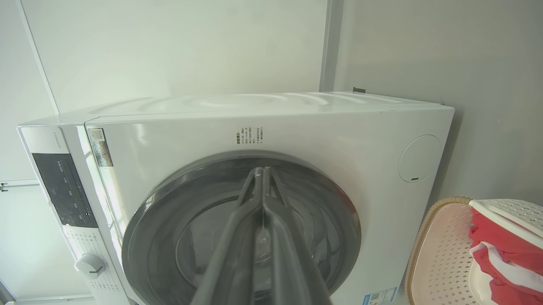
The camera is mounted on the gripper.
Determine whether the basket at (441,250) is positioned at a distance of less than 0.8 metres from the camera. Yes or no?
Yes

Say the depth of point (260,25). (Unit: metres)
0.868 metres.

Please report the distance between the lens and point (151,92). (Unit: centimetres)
Point (151,92) sits about 89.8 centimetres away.

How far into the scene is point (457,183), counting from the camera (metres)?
Its depth is about 0.469 metres.

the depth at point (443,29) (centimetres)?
Approximately 47.7 centimetres.

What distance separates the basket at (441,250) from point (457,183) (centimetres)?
16.5 centimetres

